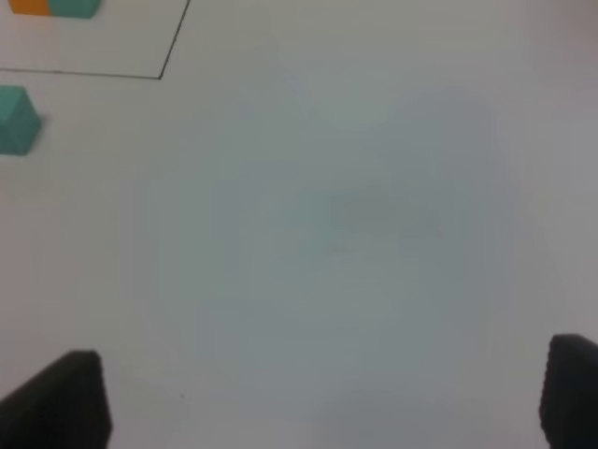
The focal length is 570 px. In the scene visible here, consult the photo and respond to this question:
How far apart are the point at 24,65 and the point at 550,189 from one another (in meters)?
0.48

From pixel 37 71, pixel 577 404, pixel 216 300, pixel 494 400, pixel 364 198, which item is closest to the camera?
pixel 577 404

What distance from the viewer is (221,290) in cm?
39.8

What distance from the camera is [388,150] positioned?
1.602 feet

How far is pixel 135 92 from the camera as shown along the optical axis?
52.1 centimetres

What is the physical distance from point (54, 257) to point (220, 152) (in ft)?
0.50

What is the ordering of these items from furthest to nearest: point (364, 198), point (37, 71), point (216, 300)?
point (37, 71)
point (364, 198)
point (216, 300)

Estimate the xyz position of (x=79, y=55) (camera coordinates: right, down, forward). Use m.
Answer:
(-0.211, -0.162, 0.550)

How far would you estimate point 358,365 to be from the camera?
368 mm

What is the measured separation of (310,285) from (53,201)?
0.21 m

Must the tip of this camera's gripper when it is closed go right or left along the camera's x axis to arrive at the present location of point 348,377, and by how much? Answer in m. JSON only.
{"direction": "right", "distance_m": 0.028}

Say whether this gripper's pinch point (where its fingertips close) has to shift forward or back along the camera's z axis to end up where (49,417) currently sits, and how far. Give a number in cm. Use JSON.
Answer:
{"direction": "back", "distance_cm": 2.5}

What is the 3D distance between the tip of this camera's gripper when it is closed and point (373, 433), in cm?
24.5

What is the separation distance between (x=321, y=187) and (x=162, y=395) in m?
0.20

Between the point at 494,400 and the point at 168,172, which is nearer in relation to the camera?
the point at 494,400

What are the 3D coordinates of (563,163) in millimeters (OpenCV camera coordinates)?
(222, -52, 486)

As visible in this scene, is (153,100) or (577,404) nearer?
(577,404)

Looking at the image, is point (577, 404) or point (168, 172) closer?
point (577, 404)

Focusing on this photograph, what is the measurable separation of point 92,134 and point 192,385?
24.5 cm

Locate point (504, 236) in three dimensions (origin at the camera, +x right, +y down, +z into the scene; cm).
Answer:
(15.5, 0.8, 43.6)

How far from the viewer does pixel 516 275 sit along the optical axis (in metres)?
0.41

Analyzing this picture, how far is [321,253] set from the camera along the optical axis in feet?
1.38

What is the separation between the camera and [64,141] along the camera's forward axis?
47.9 cm

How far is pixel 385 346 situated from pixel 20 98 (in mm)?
345

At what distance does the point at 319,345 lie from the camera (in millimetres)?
375

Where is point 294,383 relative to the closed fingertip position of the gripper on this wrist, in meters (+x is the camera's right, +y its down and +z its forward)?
(-0.006, 0.070, 0.240)

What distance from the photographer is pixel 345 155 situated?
18.99 inches
